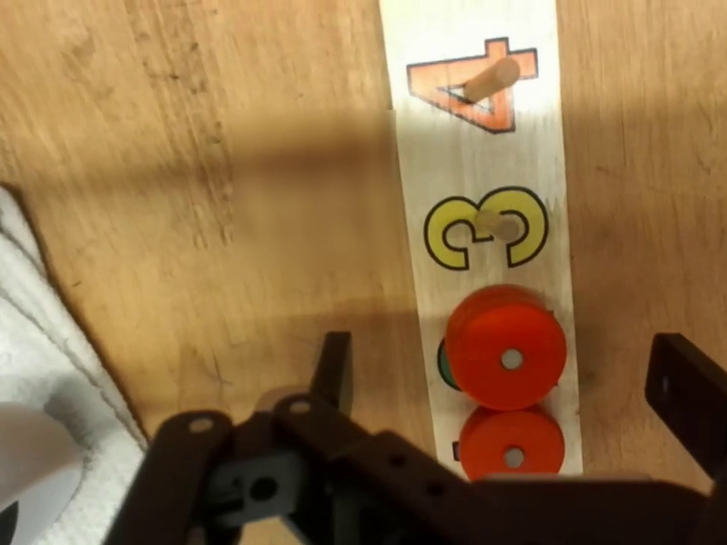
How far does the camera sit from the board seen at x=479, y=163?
about 18.8 centimetres
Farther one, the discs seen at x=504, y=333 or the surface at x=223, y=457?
the discs seen at x=504, y=333
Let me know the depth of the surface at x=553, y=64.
about 18.1 centimetres
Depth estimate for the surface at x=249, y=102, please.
about 18.8 centimetres
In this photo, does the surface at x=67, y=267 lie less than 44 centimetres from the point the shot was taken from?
yes
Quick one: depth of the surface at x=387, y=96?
about 18.5 centimetres
